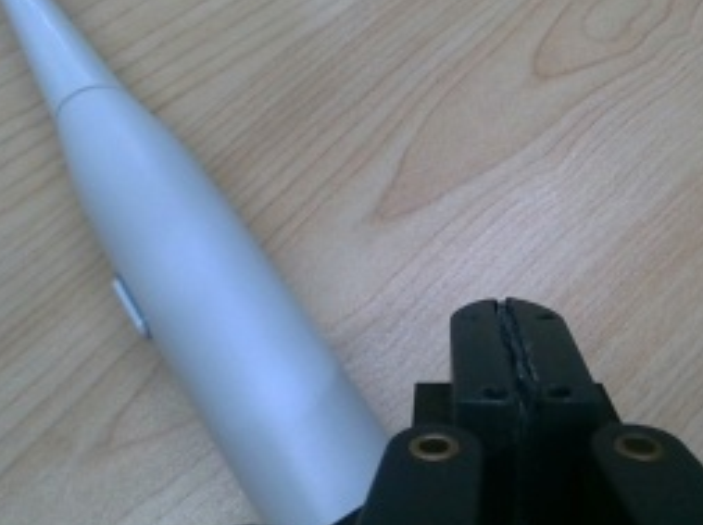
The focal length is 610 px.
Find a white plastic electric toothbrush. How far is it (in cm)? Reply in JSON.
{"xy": [207, 298], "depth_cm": 9.7}
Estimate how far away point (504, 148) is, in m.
0.14
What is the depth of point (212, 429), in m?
0.11
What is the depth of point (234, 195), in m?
0.13
